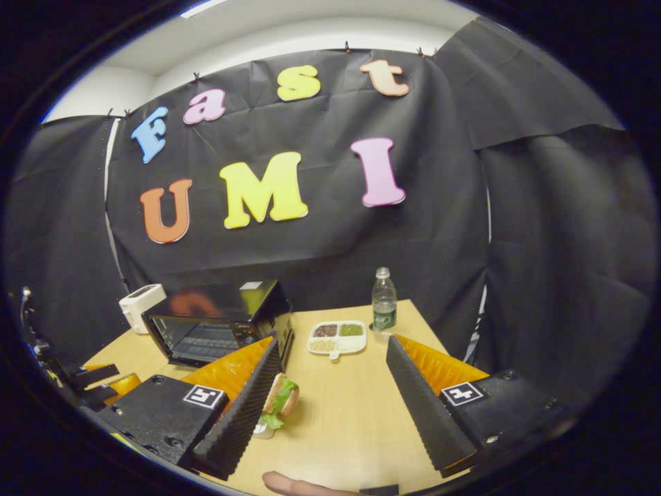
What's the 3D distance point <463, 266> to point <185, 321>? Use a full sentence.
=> The real-world distance between point <463, 266> and point <185, 321> is approximately 0.934 meters.
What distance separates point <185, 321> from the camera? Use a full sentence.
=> The z-distance from the camera to point <185, 321> is 0.398 meters.
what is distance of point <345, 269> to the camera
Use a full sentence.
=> The camera sees point <345, 269> at a depth of 0.791 meters.
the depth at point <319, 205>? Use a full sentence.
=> Seen from the camera, point <319, 205> lies at a depth of 0.754 meters.
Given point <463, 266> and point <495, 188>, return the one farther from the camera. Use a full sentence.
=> Between point <463, 266> and point <495, 188>, the more distant from the lens is point <463, 266>.
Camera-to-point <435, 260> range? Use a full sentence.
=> The photo places point <435, 260> at a depth of 0.764 meters.
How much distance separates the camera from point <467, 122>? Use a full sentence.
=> The camera is separated from point <467, 122> by 0.608 meters.
